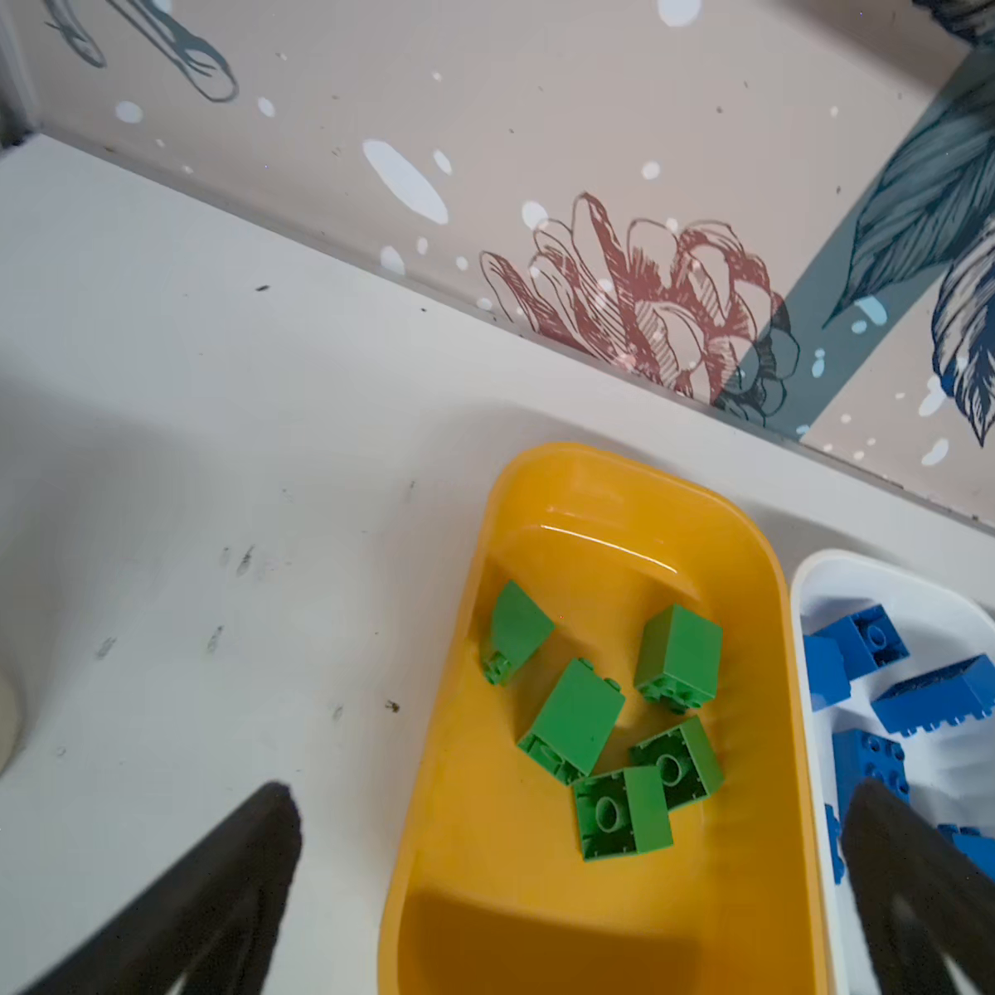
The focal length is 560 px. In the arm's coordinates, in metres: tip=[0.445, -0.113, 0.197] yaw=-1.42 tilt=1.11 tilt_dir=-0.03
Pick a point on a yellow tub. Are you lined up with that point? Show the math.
Yellow tub: pixel (700, 917)
Spot straight below the gripper: (413, 866)
Error right in the picture ≈ 0.132 m
Error up in the picture ≈ -0.018 m
Picture right, in the arm's axes = (cos(yaw), sin(yaw)) = (cos(-1.42), sin(-1.42)) = (0.150, -0.989)
Picture up, in the arm's axes = (-sin(yaw), cos(yaw)) = (0.989, 0.150)
Move = error right × picture right + error up × picture up = 0.132 × (0.150, -0.989) + (-0.018) × (0.989, 0.150) = (0.002, -0.133) m
Target = tip + move = (0.445, -0.113) + (0.002, -0.133) = (0.447, -0.246) m
Distance to move = √(0.002² + (-0.133)²) = 0.133 m
Lined up (within 0.02 m)? 0.133 ≥ 0.02, so no
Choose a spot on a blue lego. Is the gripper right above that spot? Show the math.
Blue lego: pixel (948, 696)
Spot straight below the gripper: (413, 866)
Error right in the picture ≈ 0.275 m
Error up in the picture ≈ 0.075 m
Picture right, in the arm's axes = (cos(yaw), sin(yaw)) = (cos(-1.42), sin(-1.42)) = (0.150, -0.989)
Picture up, in the arm's axes = (-sin(yaw), cos(yaw)) = (0.989, 0.150)
Move = error right × picture right + error up × picture up = 0.275 × (0.150, -0.989) + 0.075 × (0.989, 0.150) = (0.115, -0.261) m
Target = tip + move = (0.445, -0.113) + (0.115, -0.261) = (0.560, -0.374) m
Distance to move = √(0.115² + (-0.261)²) = 0.285 m
Lined up (within 0.02 m)? 0.285 ≥ 0.02, so no
